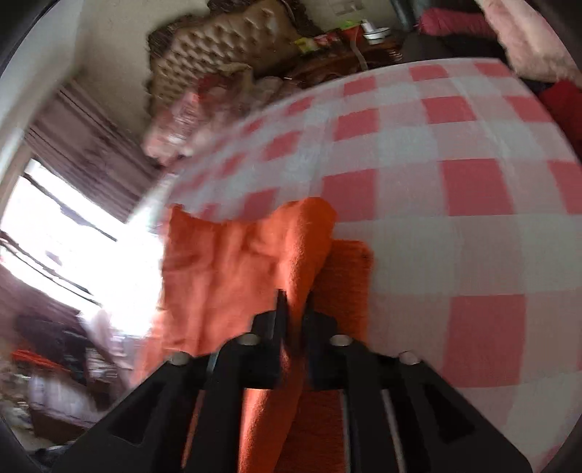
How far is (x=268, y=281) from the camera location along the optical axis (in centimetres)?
15.9

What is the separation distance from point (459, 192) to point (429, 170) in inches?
1.29

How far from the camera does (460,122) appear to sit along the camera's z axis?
0.482ft

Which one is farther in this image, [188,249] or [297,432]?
[188,249]

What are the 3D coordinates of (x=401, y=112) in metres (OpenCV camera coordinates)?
(0.119, -0.142, 0.195)

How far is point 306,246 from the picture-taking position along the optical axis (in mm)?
129

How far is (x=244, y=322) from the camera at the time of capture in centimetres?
15.7

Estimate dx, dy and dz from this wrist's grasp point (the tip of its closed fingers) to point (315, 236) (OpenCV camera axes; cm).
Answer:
(1.2, -4.0, 0.4)

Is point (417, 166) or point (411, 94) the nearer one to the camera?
point (417, 166)

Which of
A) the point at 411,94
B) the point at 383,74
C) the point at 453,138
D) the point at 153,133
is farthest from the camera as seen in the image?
the point at 153,133

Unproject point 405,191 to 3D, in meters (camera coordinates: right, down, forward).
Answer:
(0.088, -0.039, 0.156)

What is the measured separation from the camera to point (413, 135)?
0.571ft

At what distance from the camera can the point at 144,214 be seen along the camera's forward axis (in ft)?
5.169

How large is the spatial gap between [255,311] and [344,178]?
0.138m

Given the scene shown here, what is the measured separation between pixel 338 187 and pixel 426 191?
80 mm

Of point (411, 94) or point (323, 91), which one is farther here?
point (323, 91)

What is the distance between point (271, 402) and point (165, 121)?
186.1 cm

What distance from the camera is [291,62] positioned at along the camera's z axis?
104.6 centimetres

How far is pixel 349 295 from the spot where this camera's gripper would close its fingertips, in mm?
37

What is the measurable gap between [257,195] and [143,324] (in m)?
0.311

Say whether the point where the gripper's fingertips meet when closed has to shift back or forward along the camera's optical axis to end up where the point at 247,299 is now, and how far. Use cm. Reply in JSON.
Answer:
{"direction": "forward", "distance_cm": 3.6}

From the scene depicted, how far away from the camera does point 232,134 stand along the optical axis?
0.453 m

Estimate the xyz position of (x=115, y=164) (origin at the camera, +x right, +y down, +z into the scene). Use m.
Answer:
(-2.074, -0.909, 1.905)

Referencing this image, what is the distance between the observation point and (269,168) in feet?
0.924

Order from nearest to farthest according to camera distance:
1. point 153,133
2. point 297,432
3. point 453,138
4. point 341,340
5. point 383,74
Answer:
1. point 341,340
2. point 297,432
3. point 453,138
4. point 383,74
5. point 153,133

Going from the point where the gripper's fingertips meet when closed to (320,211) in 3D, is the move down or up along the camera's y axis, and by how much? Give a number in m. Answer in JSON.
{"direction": "up", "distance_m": 0.056}

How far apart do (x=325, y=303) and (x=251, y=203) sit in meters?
0.166
